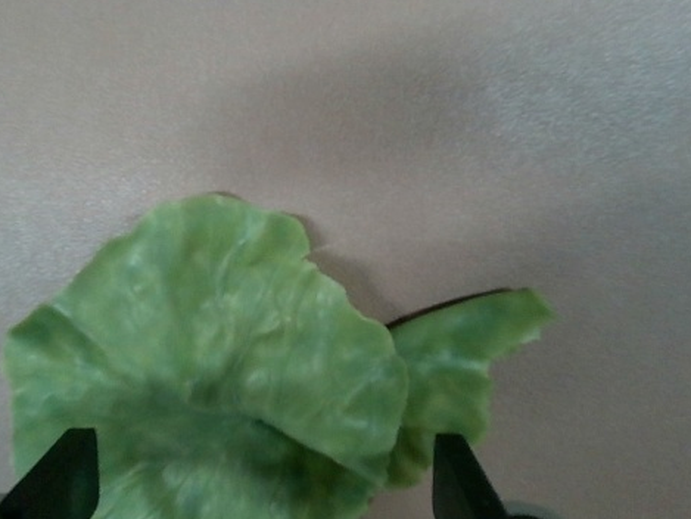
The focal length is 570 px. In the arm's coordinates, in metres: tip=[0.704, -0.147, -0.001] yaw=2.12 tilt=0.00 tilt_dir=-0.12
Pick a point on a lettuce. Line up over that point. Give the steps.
Lettuce: pixel (226, 401)
Going straight down, the gripper lands at: (266, 461)
Error right in the image: about -0.010 m
Error up in the image: about 0.020 m
Image right, in the arm's axes = (cos(yaw), sin(yaw)) = (cos(2.12), sin(2.12)) = (-0.522, 0.853)
Image up, in the arm's axes = (-sin(yaw), cos(yaw)) = (-0.853, -0.522)
Move = error right * image right + error up * image up = -0.010 * (-0.522, 0.853) + 0.020 * (-0.853, -0.522) = (-0.012, -0.019) m
Goal = tip + move = (0.704, -0.147) + (-0.012, -0.019) = (0.692, -0.166) m
Distance to move = sqrt((-0.012)^2 + (-0.019)^2) = 0.022 m
Already lined up (within 0.02 m)? 0.022 >= 0.02, so no
